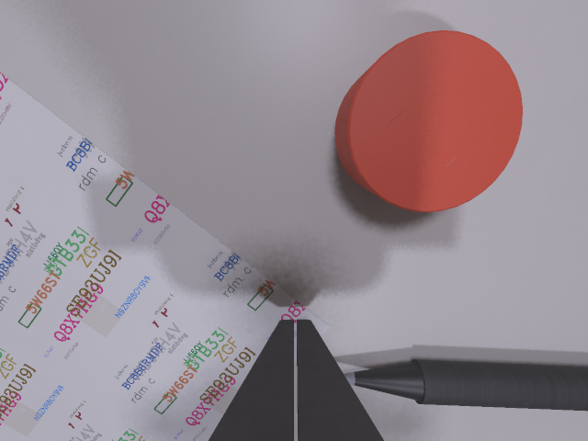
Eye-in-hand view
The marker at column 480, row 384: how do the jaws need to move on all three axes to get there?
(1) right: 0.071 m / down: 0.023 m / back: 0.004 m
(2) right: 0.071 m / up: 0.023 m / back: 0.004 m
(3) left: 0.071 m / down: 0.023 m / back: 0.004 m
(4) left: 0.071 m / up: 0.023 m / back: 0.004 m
1
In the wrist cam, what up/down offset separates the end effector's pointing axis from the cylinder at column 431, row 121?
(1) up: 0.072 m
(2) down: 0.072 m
1
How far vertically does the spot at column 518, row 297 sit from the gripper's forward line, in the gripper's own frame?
up: 0.005 m
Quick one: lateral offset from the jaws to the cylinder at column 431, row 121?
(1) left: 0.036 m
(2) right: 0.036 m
2
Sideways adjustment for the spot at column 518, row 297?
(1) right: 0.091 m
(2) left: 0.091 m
1
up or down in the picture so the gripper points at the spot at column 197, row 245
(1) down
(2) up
2
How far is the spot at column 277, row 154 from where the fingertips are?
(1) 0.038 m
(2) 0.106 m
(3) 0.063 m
3
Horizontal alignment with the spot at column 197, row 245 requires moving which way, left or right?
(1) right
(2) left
2
